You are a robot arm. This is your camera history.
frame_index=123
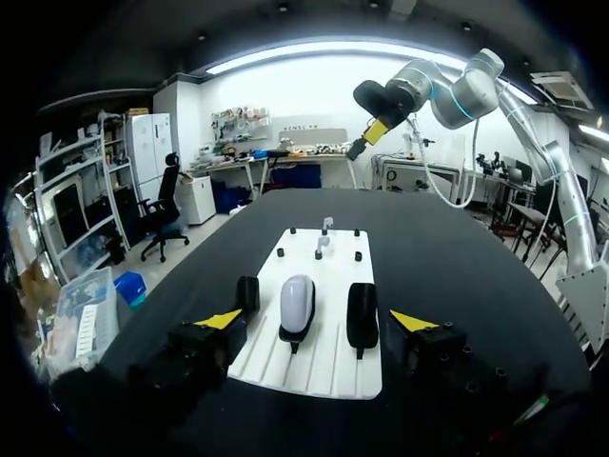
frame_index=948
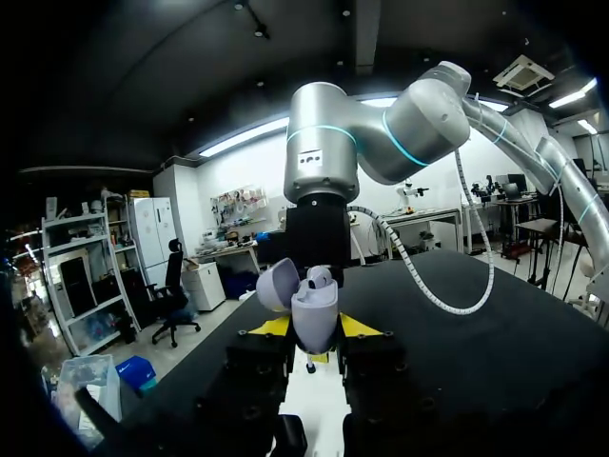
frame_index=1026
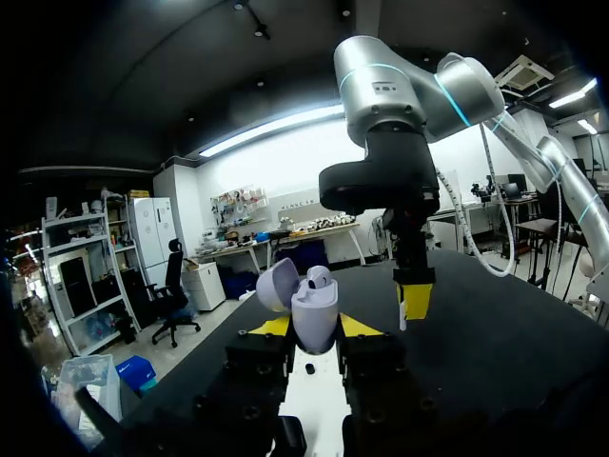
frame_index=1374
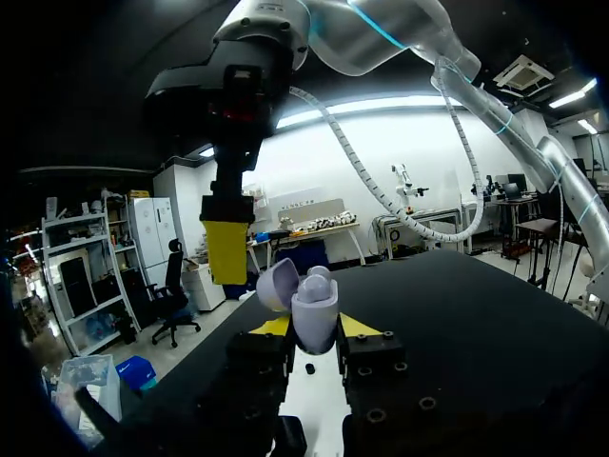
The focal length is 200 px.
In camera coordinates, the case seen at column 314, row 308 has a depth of 89 millimeters.
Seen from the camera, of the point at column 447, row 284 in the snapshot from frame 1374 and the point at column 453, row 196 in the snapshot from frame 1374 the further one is the point at column 453, row 196 in the snapshot from frame 1374.
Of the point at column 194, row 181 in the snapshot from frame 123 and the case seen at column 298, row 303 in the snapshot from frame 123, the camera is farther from the point at column 194, row 181 in the snapshot from frame 123.
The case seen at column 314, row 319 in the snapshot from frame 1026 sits 93 millimeters from the camera.
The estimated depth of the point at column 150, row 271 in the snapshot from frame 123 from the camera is 1509 millimeters.
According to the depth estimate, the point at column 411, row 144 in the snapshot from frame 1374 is 2686 millimeters from the camera.
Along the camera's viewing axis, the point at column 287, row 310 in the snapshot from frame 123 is 162 millimeters out.
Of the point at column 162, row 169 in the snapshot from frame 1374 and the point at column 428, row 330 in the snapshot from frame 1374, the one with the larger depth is the point at column 162, row 169 in the snapshot from frame 1374.
